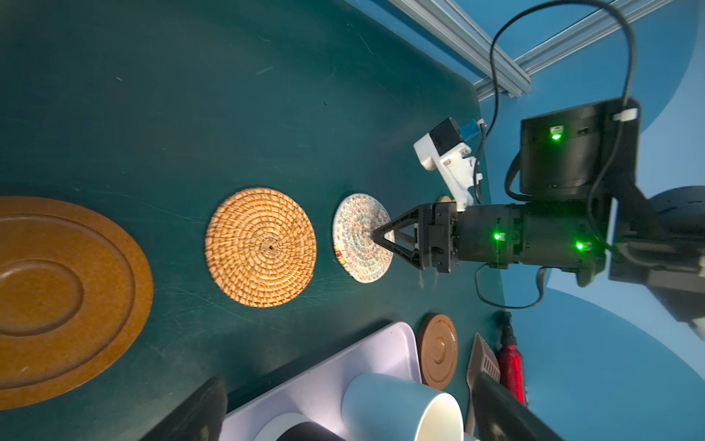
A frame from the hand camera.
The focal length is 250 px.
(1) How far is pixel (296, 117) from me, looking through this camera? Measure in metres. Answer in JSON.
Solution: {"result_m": 0.267}
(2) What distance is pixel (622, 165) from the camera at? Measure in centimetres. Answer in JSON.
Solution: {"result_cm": 17.3}
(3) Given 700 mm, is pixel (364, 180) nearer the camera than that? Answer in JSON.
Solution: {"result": true}
